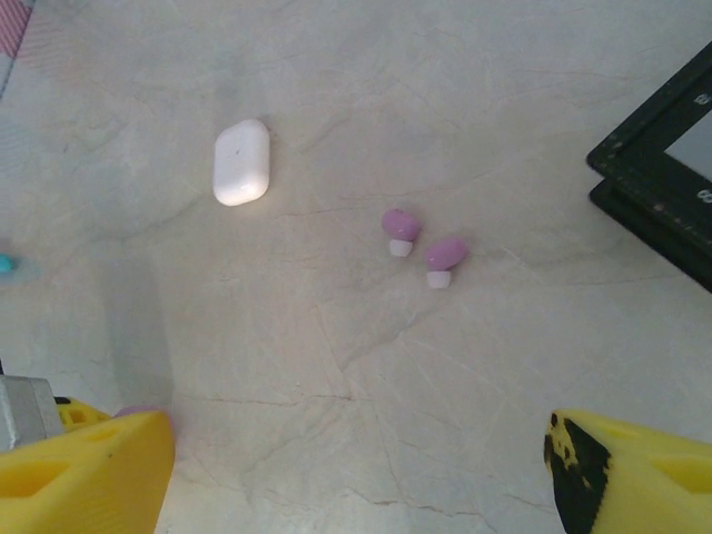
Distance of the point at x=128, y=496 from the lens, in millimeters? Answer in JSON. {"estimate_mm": 77}
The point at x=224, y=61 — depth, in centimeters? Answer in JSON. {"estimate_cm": 36.6}
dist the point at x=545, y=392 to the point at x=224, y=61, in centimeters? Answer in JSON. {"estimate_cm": 34.6}
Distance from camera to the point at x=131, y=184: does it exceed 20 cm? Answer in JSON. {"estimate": true}
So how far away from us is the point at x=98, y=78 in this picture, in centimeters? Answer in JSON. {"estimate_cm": 47.1}
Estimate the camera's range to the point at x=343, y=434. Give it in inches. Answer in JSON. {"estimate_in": 9.3}
